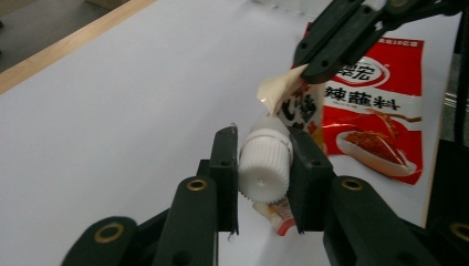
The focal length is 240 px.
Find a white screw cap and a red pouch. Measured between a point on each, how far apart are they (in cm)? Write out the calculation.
White screw cap: pixel (266, 159), depth ≈ 8.5 cm
Red pouch: pixel (372, 119), depth ≈ 24.6 cm
Gap across the image ≈ 13.3 cm
Depth gap = 24.6 - 8.5 = 16.1 cm
Total distance = sqrt(gap across the image^2 + depth gap^2) = sqrt(13.3^2 + 16.1^2) = 20.9 cm
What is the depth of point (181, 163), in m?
0.251
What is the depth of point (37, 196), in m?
0.235
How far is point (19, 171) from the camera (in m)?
0.252
